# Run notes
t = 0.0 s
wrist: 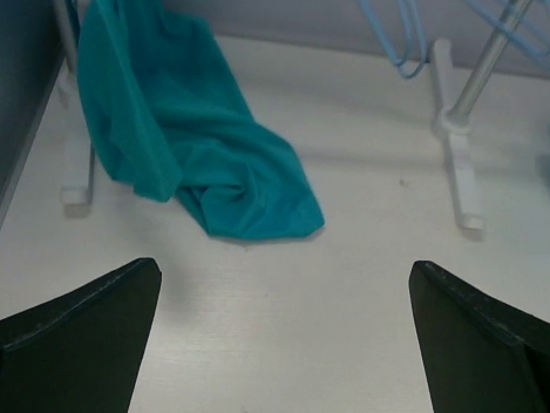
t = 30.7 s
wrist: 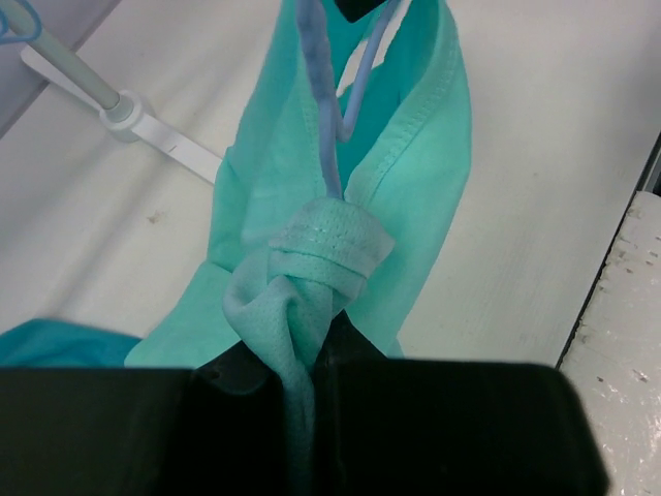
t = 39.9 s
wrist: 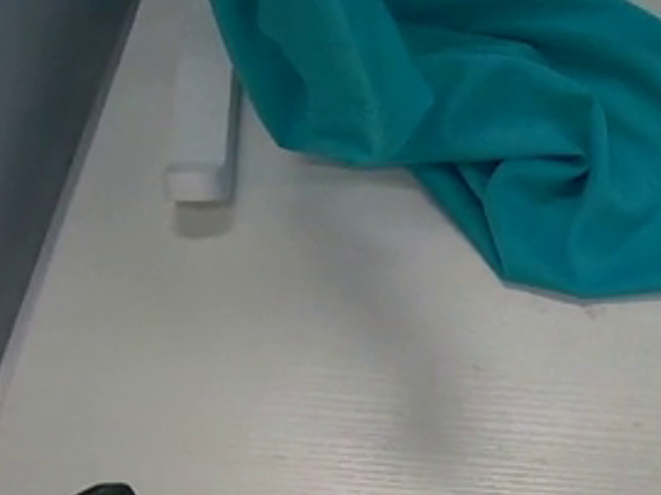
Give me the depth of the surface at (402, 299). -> About 46.0 centimetres from the camera.
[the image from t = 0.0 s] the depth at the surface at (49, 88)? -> That's 64.7 centimetres.
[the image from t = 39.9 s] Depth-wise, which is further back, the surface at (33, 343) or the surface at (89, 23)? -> My answer is the surface at (89, 23).
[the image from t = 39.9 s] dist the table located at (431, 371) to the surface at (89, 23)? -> About 30.6 centimetres apart.
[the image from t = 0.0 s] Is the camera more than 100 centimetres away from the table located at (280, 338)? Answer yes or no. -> no
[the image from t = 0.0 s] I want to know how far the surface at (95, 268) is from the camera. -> Looks like 50.4 centimetres.
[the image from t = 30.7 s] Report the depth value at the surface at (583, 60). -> It's roughly 46.3 centimetres from the lens.
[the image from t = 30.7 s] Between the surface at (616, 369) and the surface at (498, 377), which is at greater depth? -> The surface at (616, 369) is farther.
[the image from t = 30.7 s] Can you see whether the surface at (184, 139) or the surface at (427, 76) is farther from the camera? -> The surface at (184, 139) is the farther one.
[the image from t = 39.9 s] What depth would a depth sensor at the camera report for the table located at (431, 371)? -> Looks like 43.6 centimetres.
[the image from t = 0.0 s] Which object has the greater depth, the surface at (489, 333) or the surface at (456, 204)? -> That's the surface at (456, 204).
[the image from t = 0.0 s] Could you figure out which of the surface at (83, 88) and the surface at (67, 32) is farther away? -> The surface at (67, 32) is more distant.
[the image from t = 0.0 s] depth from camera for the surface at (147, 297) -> Roughly 14.4 centimetres.
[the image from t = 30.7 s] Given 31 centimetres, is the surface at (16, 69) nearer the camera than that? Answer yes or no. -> no
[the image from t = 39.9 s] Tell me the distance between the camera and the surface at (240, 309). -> Its depth is about 47.2 centimetres.
